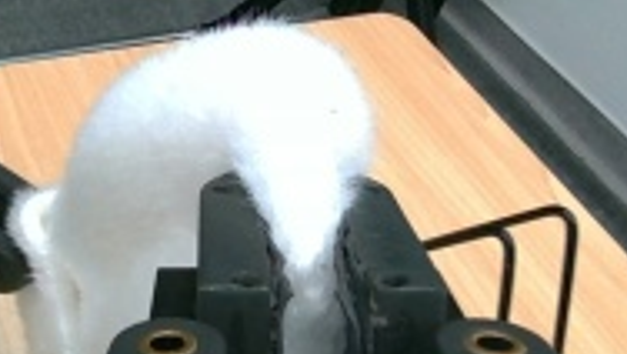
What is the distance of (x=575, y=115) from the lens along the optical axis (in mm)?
1592

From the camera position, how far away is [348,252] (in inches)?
3.51

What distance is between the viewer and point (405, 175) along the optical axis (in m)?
0.481

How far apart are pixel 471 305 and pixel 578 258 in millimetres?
92

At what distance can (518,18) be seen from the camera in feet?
5.506

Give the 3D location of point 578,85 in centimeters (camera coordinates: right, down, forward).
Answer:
(54.7, -19.2, 159.1)

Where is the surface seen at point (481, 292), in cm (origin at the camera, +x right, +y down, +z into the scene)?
(9.5, 6.7, 43.2)

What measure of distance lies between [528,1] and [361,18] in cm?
116.1

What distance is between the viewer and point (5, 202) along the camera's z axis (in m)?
0.255

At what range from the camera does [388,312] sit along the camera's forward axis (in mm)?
79

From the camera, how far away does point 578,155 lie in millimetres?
1550

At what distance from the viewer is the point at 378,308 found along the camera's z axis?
79 mm

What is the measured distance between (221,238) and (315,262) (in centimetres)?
1.3

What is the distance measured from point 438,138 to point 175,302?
1.456 ft

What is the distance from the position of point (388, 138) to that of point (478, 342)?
43.2 cm

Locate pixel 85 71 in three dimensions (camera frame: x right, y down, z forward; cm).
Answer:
(-15.3, -7.0, 46.9)

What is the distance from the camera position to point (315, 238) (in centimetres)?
9.7
